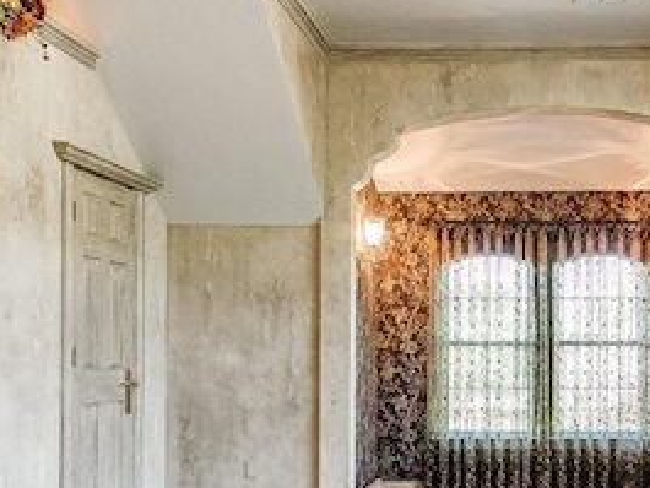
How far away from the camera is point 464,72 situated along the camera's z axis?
6.21 metres

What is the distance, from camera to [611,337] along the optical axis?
25.6ft

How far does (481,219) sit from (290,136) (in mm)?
2842

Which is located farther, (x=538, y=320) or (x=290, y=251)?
(x=538, y=320)

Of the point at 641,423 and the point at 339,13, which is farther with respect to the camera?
the point at 641,423

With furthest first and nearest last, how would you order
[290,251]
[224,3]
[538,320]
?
[538,320] → [290,251] → [224,3]

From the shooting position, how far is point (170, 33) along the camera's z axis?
558 cm

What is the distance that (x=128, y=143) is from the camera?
6231 mm

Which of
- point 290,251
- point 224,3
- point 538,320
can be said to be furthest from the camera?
point 538,320

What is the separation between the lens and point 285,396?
631 cm

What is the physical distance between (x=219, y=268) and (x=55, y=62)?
176 centimetres

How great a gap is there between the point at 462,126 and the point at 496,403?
8.84ft

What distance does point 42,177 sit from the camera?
5299 mm

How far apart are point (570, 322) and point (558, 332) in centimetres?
15

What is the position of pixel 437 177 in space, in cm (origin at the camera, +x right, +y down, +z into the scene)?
(103, -59, 809)

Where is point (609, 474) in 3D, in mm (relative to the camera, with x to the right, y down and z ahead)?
(2513, 2047, 7489)

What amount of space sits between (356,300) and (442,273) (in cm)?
152

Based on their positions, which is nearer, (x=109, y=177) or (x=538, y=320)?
(x=109, y=177)

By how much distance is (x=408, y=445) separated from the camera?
8184 millimetres

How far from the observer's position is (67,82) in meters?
5.58

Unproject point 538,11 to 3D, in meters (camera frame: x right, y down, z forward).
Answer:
(1.32, -1.43, 5.49)

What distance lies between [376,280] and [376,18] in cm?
308

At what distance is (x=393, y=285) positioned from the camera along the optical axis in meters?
8.41
